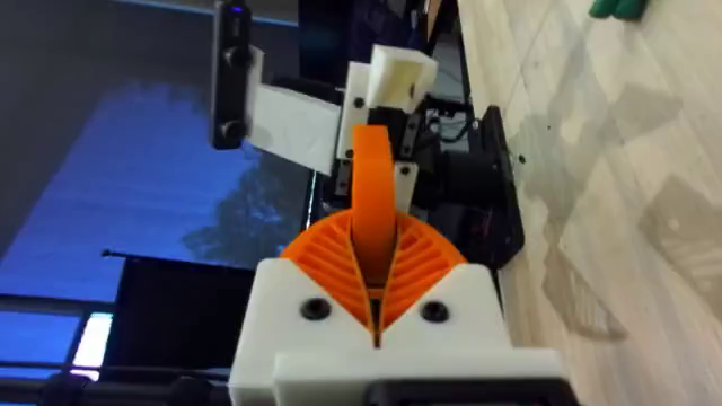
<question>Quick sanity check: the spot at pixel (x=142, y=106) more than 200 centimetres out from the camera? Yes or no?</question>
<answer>yes</answer>
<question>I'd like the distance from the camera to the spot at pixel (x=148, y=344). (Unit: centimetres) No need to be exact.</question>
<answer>143 centimetres</answer>
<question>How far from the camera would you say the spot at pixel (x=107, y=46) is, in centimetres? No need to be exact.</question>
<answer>297 centimetres</answer>
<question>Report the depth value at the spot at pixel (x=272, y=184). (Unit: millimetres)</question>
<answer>2747 millimetres</answer>
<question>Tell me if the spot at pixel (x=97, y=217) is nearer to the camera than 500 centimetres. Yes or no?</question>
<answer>yes</answer>
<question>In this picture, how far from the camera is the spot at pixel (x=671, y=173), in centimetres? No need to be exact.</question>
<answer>24 centimetres</answer>
